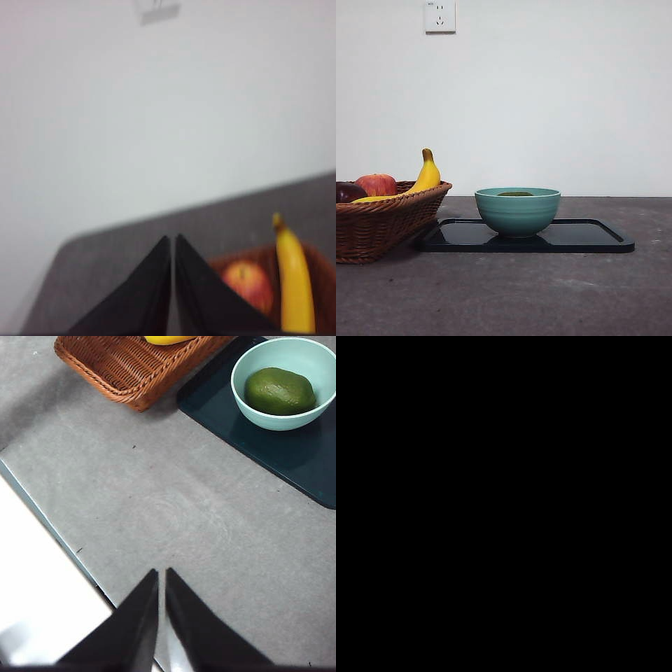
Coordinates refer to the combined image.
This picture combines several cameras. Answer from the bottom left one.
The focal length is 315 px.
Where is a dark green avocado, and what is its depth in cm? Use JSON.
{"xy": [278, 391], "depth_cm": 36.0}
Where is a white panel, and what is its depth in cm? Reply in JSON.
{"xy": [8, 580], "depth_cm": 39.3}
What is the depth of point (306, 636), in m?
0.30
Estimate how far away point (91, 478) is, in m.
0.43
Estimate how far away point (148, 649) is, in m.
0.09
